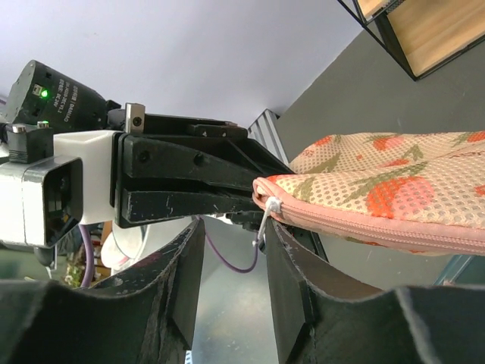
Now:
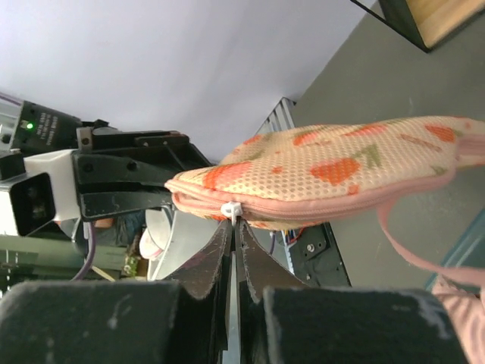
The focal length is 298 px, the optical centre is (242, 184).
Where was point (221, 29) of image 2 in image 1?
[217, 36]
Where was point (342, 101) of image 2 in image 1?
[330, 117]
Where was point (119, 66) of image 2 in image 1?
[104, 61]
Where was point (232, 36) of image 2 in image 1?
[226, 44]
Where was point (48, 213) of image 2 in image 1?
[73, 214]
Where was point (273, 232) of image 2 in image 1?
[255, 241]
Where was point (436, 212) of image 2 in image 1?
hidden
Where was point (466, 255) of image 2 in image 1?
[467, 263]
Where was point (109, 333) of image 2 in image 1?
on the gripper
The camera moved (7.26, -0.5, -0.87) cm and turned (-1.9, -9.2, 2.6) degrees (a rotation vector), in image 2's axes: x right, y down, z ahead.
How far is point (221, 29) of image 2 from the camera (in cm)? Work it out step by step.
In image 1: (217, 36)
Lens distortion: small
Corrected for the turn = (217, 36) rotated by (1.9, 9.2, -2.6) degrees = (258, 24)
Parallax in x = 258 - 221 = 37 px
Pixels from centre = 258 - 242 = 16 px
Depth = (focal length * move right - pixels from centre * move ahead) / parallax = (298 * 7.26 - 16 * (-0.87)) / 37 = (2163.48 - (-13.92)) / 37 = 2177.4 / 37 = 58.8 cm
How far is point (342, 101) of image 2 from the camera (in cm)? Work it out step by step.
In image 1: (330, 117)
Lens distortion: small
Corrected for the turn = (330, 117) rotated by (1.9, 9.2, -2.6) degrees = (382, 97)
Parallax in x = 382 - 342 = 40 px
Pixels from centre = 382 - 242 = 140 px
Depth = (focal length * move right - pixels from centre * move ahead) / parallax = (298 * 7.26 - 140 * (-0.87)) / 40 = (2163.48 - (-121.8)) / 40 = 2285.28 / 40 = 57.1 cm
